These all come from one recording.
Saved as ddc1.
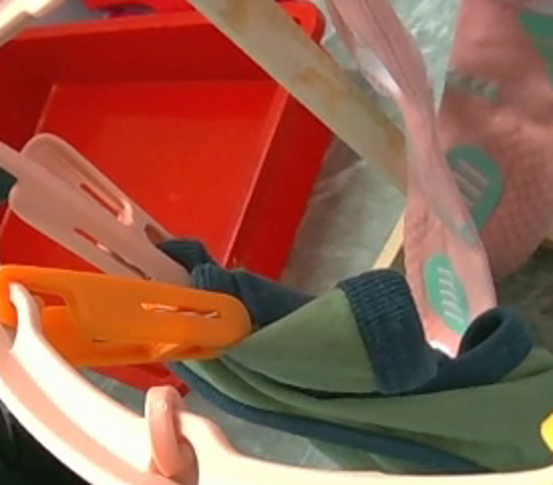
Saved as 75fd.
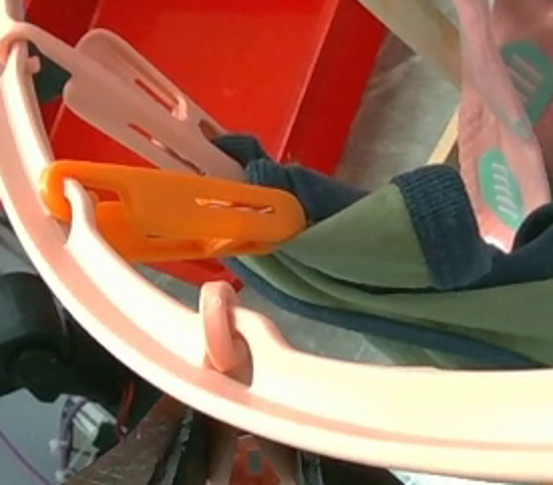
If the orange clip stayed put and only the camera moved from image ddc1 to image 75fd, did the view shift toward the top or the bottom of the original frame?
The bottom.
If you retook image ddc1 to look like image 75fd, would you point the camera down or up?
Down.
